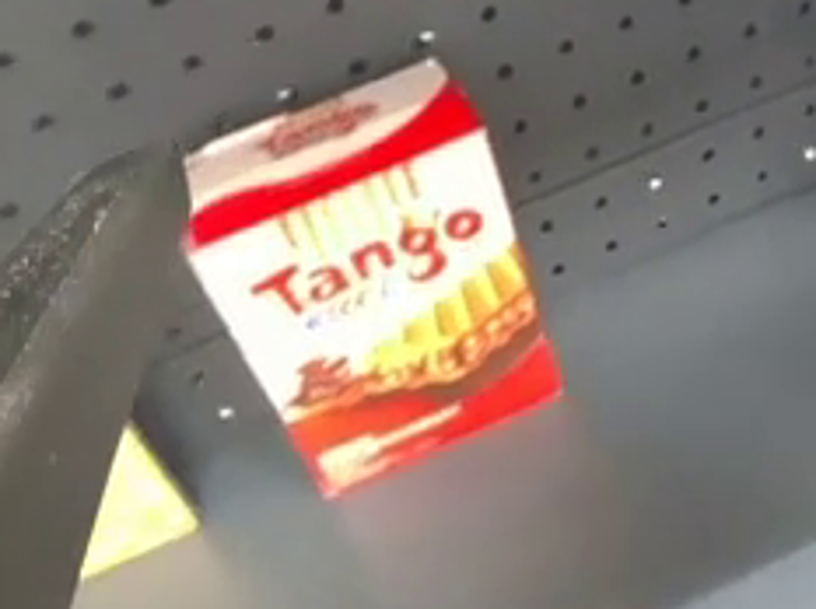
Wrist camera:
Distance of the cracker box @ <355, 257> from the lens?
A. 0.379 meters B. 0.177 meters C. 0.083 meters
A
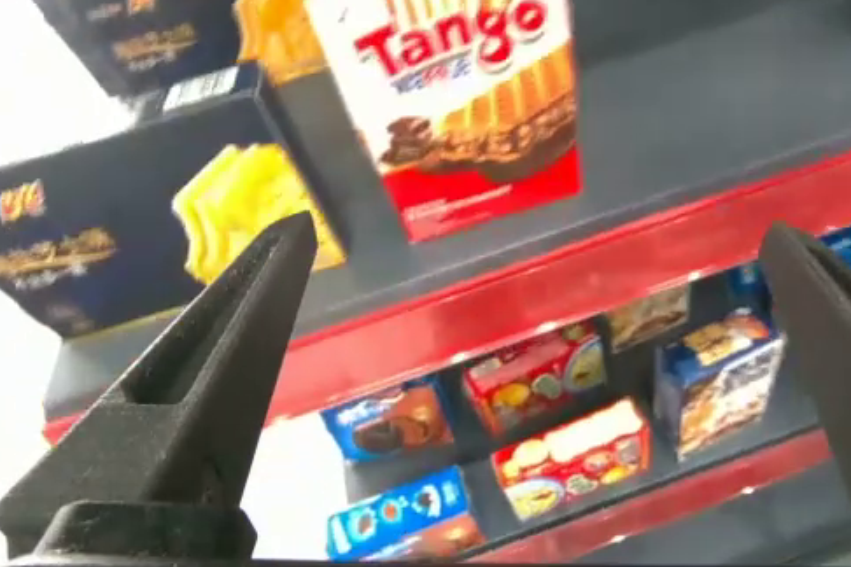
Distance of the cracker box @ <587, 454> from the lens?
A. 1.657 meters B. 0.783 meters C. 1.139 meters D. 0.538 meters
D
